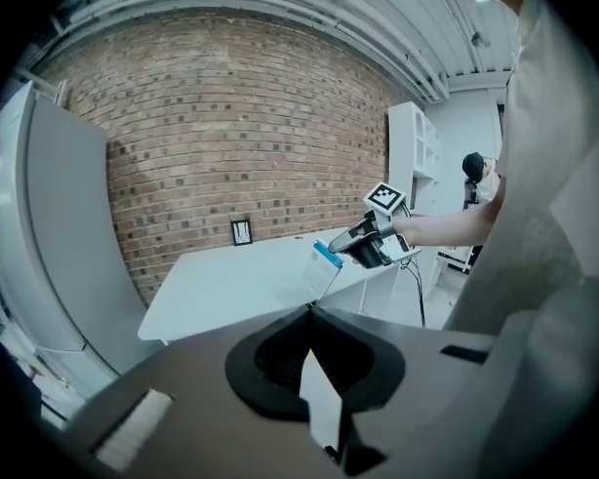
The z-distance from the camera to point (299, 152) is 888 mm.
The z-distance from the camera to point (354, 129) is 1003 mm.
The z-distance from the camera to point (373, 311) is 1016 mm.
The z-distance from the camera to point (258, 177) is 833 mm.
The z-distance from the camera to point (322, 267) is 345 mm.
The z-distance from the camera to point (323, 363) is 91 mm.
